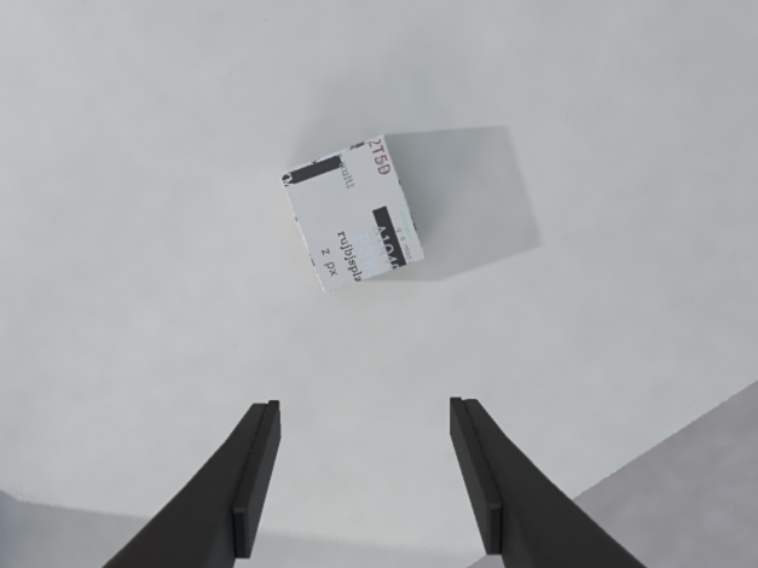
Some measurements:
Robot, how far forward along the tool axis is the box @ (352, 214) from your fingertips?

11.6in

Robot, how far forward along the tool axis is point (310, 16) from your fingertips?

12.8in

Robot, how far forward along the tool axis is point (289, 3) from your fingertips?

12.8in

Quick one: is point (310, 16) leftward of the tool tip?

Yes

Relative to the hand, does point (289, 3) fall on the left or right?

Left

